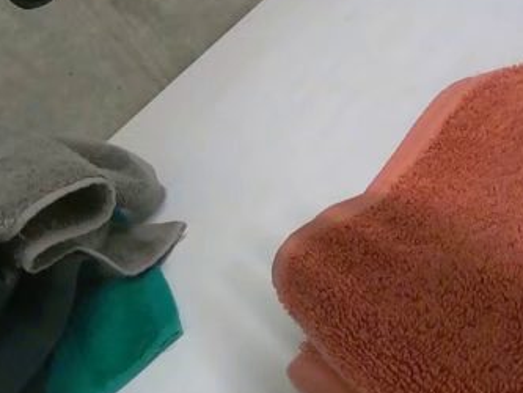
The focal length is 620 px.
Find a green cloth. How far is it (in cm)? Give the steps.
Pixel: (124, 324)
Edges: (47, 384), (168, 289)
Size in the image = √((168 - 47)² + (384 - 289)²) = 154 px
Physical size ≈ 8.6 cm
Depth = focal length × physical size / size in the image = 620 × 8.6 / 154 = 34.6 cm
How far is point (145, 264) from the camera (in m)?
0.407
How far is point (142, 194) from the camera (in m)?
0.465
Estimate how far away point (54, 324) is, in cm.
33.6
